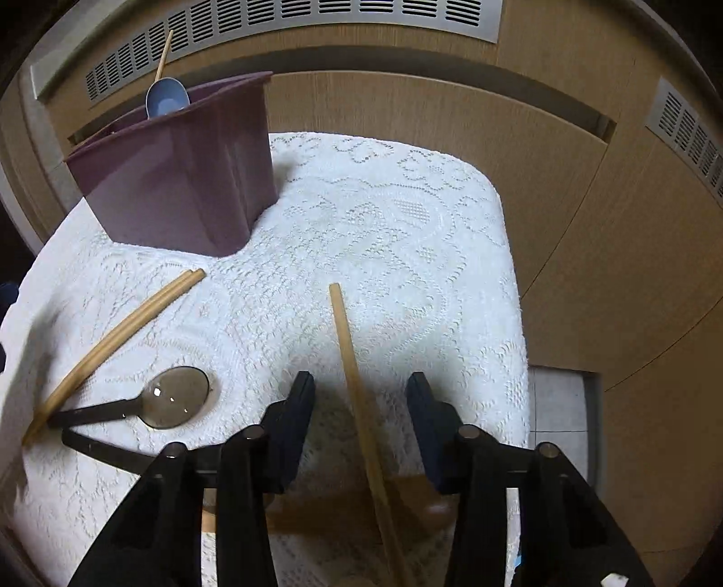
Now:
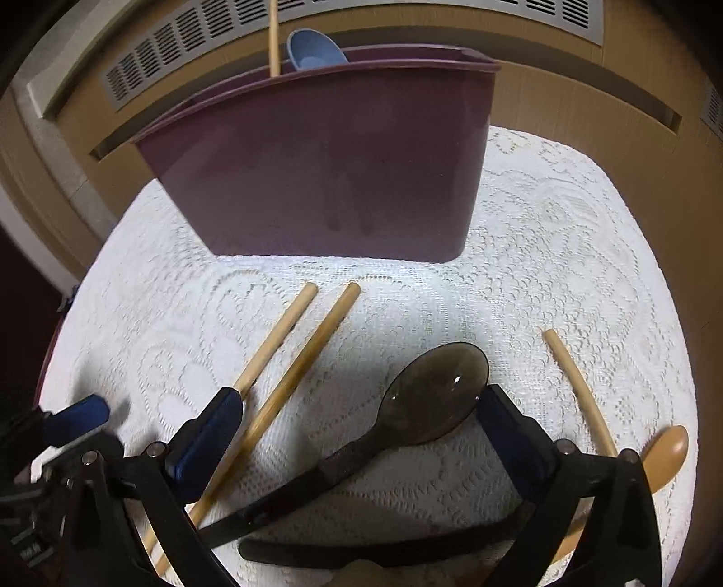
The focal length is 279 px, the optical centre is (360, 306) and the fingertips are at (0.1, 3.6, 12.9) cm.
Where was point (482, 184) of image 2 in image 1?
[303, 192]
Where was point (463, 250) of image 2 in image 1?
[240, 249]
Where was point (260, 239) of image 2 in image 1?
[136, 234]
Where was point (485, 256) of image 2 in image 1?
[253, 253]
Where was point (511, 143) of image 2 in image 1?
[370, 153]
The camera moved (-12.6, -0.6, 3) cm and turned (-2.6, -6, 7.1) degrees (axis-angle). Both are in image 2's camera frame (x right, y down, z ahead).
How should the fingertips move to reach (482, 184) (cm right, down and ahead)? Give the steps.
Same point in image 1: (303, 192)
Lens distortion: too large to triangulate
Depth ≈ 17.8 cm
Right of the camera ≈ 9.1 cm
Down from the camera ≈ -9.0 cm
From the fingertips = (right, down, depth) − fingertips = (9.1, -9.0, 17.8) − (0.1, 3.6, 12.9) = (9.0, -12.6, 4.9) cm
Between the fingers? no
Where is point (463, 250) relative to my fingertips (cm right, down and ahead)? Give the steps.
Same point in image 1: (240, 249)
Lens distortion: too large to triangulate
Depth ≈ 14.9 cm
Right of the camera ≈ 5.9 cm
Down from the camera ≈ -3.1 cm
From the fingertips = (right, down, depth) − fingertips = (5.9, -3.1, 14.9) − (0.1, 3.6, 12.9) = (5.8, -6.7, 2.0) cm
Between the fingers? no
